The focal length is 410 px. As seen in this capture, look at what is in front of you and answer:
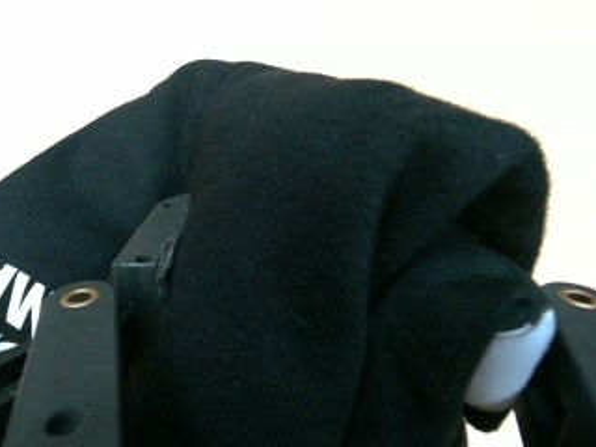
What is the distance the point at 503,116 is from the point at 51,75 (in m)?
0.204

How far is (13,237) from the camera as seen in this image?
0.276 ft

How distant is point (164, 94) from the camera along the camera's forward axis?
107mm

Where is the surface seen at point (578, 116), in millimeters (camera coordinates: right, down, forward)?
(134, -51, 202)

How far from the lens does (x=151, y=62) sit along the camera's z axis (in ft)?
0.580

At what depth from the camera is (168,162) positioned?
0.326 ft

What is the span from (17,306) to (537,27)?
0.879ft

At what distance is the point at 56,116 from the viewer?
0.518 feet

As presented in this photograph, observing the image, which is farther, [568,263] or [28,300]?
[568,263]

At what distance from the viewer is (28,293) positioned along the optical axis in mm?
81

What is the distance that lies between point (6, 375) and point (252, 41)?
17.0cm

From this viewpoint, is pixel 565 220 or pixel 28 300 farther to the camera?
pixel 565 220

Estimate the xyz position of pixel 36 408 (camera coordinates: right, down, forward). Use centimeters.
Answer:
(-3.3, 2.4, 4.9)

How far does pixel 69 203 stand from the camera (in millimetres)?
91

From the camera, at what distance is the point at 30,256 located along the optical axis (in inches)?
3.28

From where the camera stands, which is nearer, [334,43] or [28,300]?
[28,300]

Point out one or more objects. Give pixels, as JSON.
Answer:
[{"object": "bunched black garment", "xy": [341, 215]}]

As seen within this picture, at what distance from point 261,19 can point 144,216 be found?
0.145 meters
